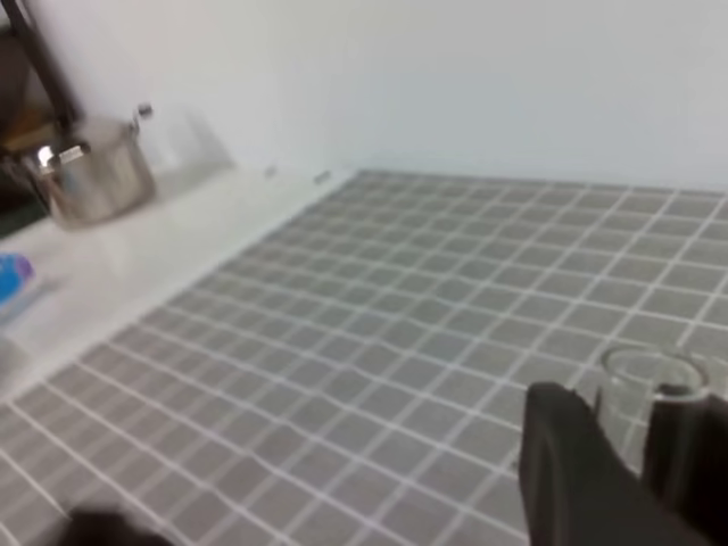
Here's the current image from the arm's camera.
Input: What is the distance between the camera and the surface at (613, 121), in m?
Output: 0.732 meters
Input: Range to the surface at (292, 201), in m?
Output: 1.034 meters
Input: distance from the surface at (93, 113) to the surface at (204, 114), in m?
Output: 0.449 meters
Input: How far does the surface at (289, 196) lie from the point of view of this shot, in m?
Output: 1.058 meters
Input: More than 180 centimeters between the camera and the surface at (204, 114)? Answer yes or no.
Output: No
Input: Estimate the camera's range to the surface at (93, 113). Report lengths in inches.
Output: 62.8 inches
